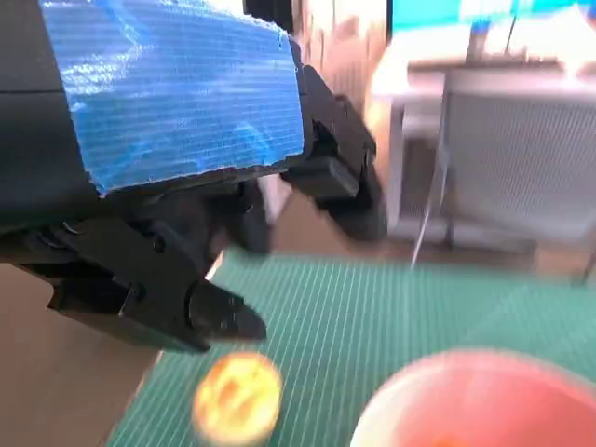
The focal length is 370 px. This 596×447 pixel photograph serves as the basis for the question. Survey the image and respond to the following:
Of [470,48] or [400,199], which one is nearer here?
[470,48]

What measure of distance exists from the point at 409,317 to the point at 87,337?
1.307 metres

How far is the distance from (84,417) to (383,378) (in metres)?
1.112

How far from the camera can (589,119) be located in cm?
82.0

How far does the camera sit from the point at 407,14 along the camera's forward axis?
109.3 cm

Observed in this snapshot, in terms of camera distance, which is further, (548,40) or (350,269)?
(548,40)

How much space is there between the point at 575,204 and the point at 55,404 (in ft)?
5.264

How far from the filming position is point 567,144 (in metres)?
0.861

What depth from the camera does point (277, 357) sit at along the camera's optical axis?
38.9 cm

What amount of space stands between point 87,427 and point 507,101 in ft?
4.711

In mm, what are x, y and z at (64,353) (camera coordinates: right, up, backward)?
(-815, -448, -1270)

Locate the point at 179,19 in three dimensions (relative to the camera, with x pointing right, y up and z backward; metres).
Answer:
(-0.020, 0.035, -0.060)

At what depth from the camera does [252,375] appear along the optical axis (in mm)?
319

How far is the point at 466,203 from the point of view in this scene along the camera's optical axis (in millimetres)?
1067

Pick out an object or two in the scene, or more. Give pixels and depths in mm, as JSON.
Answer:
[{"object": "mat", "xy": [372, 307], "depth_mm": 436}, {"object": "bowl", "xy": [483, 391], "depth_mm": 267}, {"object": "bun", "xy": [237, 399], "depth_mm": 305}]

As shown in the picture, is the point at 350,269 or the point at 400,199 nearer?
the point at 350,269

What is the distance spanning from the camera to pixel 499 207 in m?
1.024

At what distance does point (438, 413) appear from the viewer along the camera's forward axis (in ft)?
0.902
